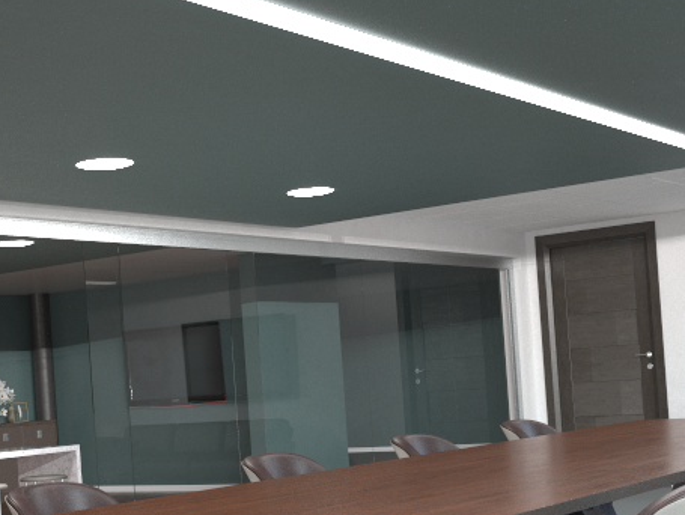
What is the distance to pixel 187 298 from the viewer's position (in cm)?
788

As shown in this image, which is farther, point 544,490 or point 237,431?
point 237,431

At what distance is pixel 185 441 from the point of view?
304 inches

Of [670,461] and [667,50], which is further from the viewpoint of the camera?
[667,50]

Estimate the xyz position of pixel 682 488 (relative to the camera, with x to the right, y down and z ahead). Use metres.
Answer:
(0.73, 0.50, 2.90)

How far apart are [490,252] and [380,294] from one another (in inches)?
65.6

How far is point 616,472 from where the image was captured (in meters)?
3.90

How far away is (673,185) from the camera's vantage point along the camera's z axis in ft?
30.7

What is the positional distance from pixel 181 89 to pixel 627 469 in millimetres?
1891

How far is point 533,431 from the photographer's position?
6993mm

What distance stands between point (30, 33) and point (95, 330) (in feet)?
12.1

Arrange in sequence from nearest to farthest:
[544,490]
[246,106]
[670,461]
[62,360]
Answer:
[544,490] → [670,461] → [246,106] → [62,360]

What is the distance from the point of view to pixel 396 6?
3.75 metres

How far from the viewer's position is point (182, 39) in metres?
3.88

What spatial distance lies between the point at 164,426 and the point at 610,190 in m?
3.61

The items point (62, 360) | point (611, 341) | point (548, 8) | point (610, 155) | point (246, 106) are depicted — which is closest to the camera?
point (548, 8)

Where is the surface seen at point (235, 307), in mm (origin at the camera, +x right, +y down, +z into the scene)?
(-663, 313, 8265)

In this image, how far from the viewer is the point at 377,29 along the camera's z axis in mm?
3965

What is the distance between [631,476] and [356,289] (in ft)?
19.1

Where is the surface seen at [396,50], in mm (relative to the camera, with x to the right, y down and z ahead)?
(161, -628, 4173)

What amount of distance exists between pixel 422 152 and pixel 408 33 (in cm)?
215

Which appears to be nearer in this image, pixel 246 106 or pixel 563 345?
pixel 246 106

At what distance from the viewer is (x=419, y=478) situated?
412cm
